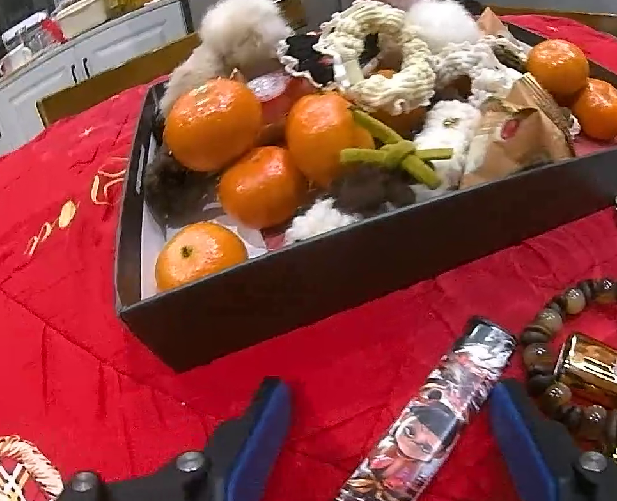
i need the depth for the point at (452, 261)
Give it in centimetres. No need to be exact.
Its depth is about 14cm.

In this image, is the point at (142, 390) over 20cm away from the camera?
no

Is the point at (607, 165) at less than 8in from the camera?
yes

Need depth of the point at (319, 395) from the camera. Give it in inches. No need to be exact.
5in.

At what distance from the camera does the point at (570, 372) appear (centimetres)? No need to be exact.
Its depth is about 10cm.

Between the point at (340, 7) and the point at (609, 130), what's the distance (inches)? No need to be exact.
About 43in apart.

